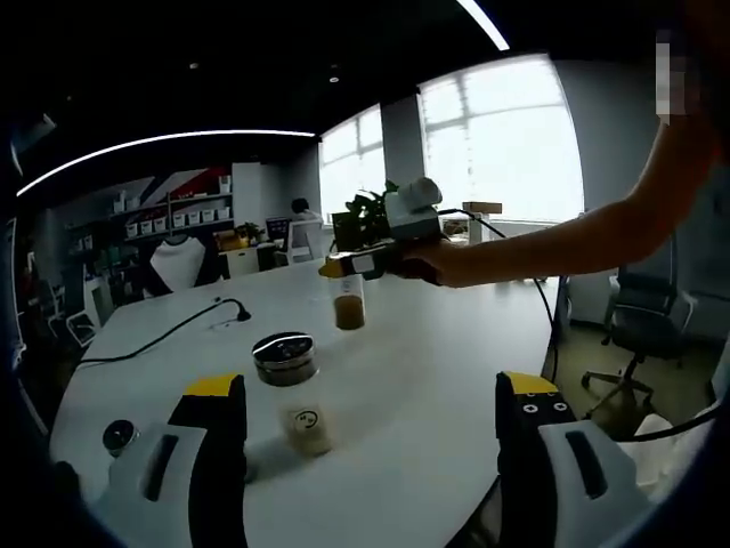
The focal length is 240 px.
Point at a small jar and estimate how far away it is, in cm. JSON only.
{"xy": [348, 296], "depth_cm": 36.8}
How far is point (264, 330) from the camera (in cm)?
46.9
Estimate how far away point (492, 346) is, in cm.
35.0
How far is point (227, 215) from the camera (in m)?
4.089
